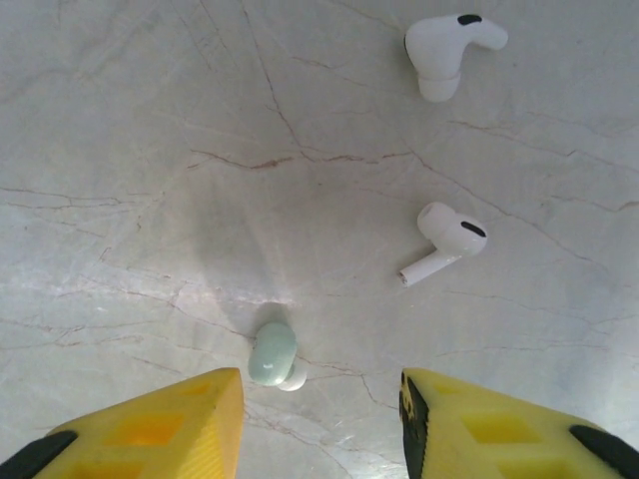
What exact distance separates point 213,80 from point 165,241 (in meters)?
0.050

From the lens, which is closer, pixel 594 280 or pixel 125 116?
pixel 125 116

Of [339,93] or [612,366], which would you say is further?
[612,366]

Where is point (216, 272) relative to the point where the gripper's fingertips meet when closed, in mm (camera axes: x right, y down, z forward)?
(-34, -25, 35)

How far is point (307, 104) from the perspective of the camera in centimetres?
11.6

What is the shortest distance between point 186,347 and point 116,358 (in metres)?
0.023

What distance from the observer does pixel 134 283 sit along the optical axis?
0.124 metres

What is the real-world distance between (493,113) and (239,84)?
0.268 feet

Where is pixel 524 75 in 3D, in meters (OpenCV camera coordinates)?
(0.068, -0.053, 0.125)

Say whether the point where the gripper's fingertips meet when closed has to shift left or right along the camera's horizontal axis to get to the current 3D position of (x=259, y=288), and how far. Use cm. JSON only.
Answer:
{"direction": "left", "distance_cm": 2.0}

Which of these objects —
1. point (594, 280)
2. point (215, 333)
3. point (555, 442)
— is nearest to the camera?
point (555, 442)

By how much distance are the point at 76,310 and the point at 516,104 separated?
0.516 ft

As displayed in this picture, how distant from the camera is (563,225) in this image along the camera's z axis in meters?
0.147

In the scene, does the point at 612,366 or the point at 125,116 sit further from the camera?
the point at 612,366

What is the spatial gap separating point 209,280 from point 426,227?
7.4 centimetres

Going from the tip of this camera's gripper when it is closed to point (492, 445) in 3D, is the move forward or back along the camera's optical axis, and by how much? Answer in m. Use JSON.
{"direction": "back", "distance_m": 0.034}

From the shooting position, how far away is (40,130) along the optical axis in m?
0.105

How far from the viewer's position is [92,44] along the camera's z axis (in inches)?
3.98

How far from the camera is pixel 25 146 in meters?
0.106

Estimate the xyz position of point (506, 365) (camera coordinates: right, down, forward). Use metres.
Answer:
(0.082, 0.053, 0.166)

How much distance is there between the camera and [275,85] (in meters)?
0.113

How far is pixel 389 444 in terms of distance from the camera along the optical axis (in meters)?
0.168

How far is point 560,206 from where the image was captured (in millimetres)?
144

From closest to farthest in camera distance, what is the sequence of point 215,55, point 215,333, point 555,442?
point 555,442 < point 215,55 < point 215,333

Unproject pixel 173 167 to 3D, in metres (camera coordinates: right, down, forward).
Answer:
(-0.042, -0.022, 0.115)

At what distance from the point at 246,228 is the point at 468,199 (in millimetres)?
77

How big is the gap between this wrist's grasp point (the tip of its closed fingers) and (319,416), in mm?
72
